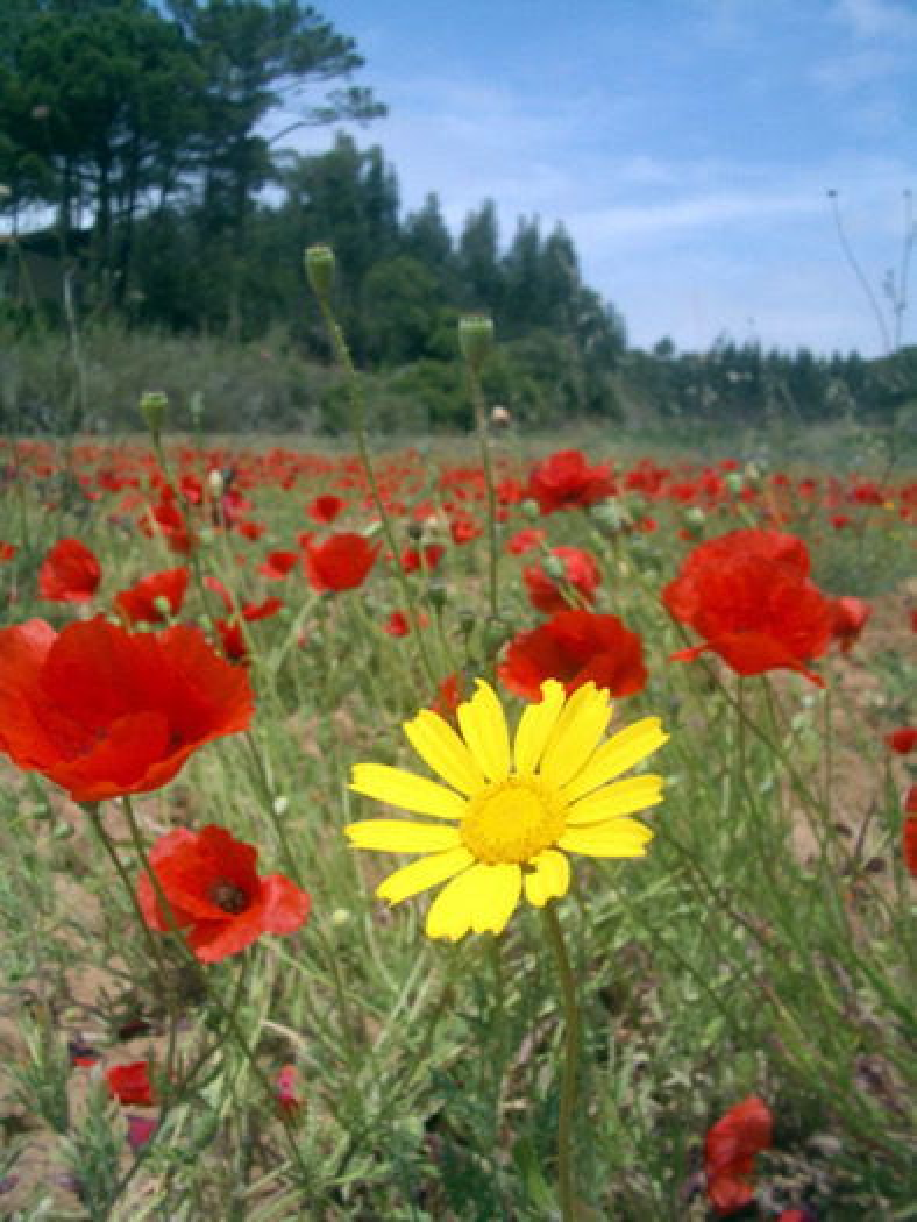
In three-dimensional space, how far apart are the yellow petal at column 403, row 836 and the spot at column 808, row 1027? Answer: around 16.2cm
In three-dimensional space, how far apart are the yellow daisy flower at column 508, row 804 and the red poppy flower at column 217, row 892? Answer: around 11.5cm
In three-dimensional space, how far apart are the spot at column 10, row 671 and the flower center disc at column 513, row 820? Answer: around 10.2cm
In three-dimensional space, how far apart are the spot at column 459, row 766 and the spot at column 541, row 818? Answer: around 2.3cm
Depth to the yellow petal at column 403, row 836, please. Answer: around 21.6cm
For this photo, is the flower center disc at column 513, row 820 or the spot at column 10, row 671 closer to the camera? Answer: the flower center disc at column 513, row 820
